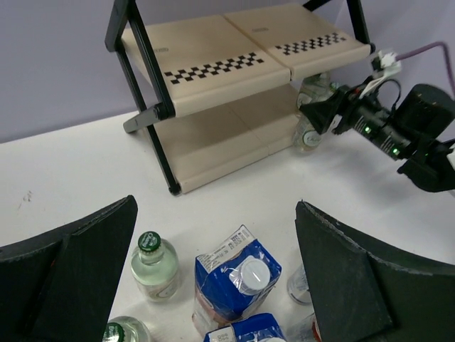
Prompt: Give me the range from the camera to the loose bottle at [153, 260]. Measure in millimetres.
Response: 346mm from the camera.

